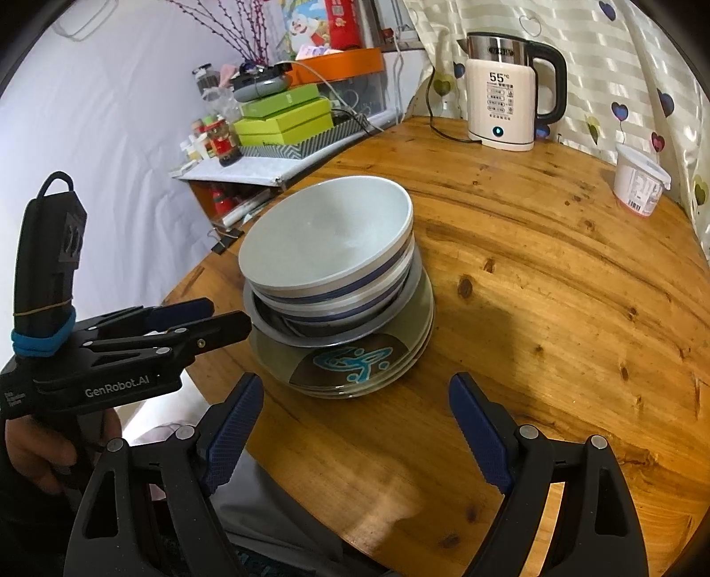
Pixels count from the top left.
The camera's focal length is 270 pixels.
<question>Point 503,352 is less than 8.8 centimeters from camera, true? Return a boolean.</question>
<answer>false</answer>
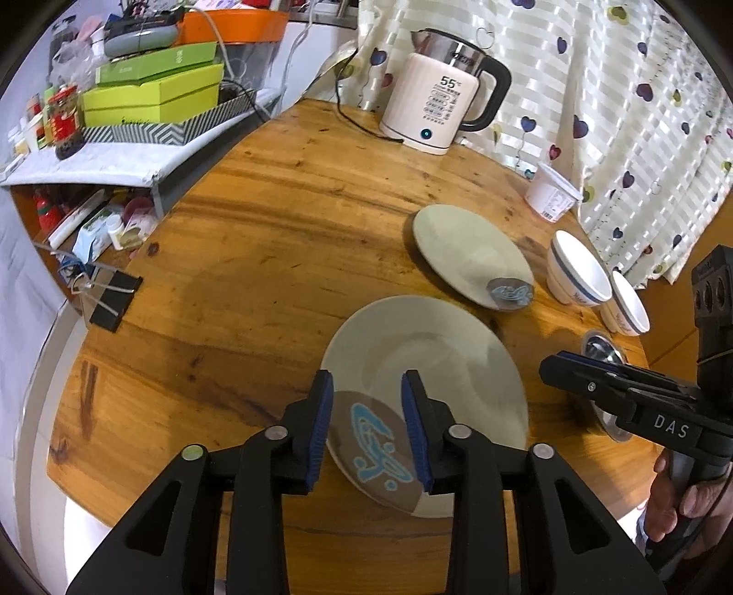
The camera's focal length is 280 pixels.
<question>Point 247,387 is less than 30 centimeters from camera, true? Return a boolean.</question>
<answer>true</answer>
